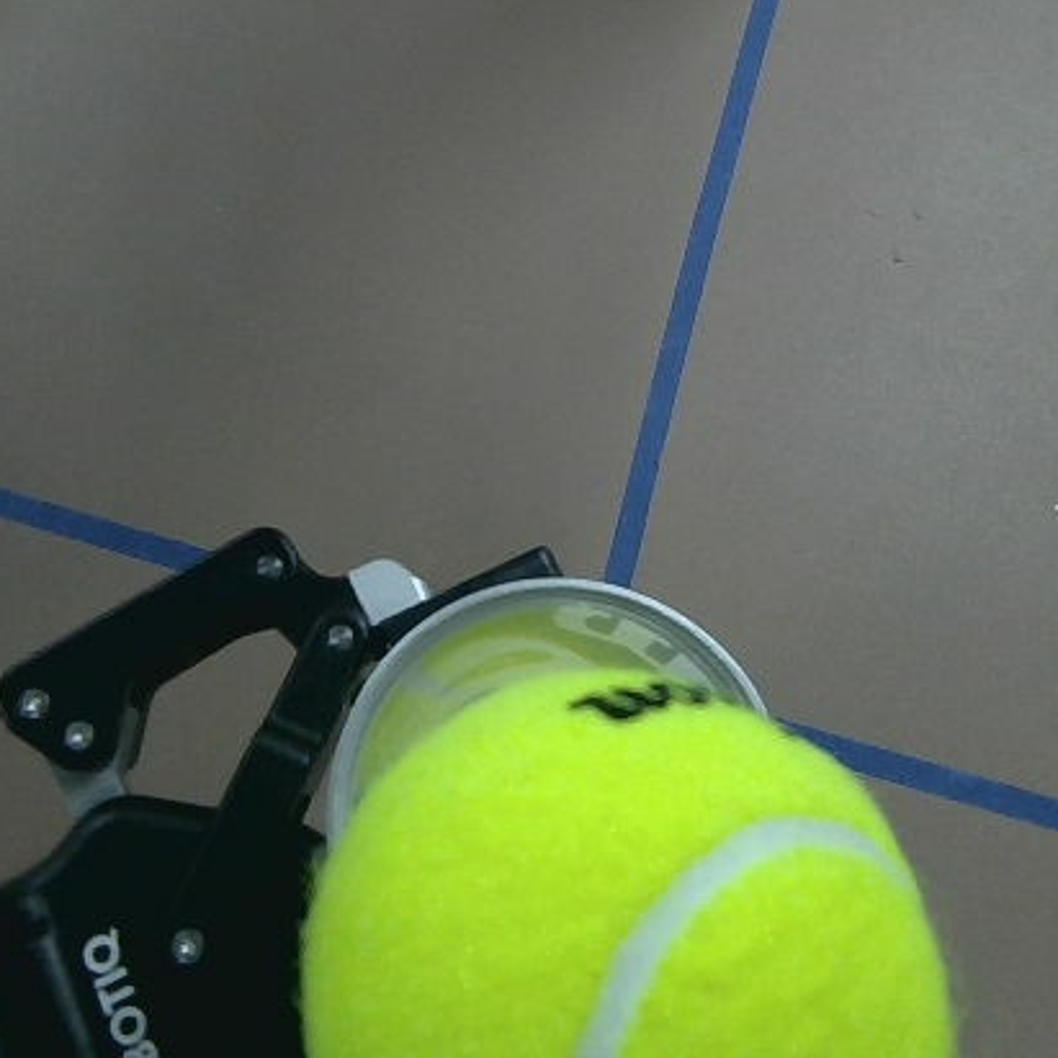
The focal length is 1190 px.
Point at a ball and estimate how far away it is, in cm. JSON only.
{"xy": [611, 866], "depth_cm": 11.0}
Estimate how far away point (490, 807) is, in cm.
11.6
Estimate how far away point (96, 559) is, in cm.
42.2
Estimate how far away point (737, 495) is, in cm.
42.7
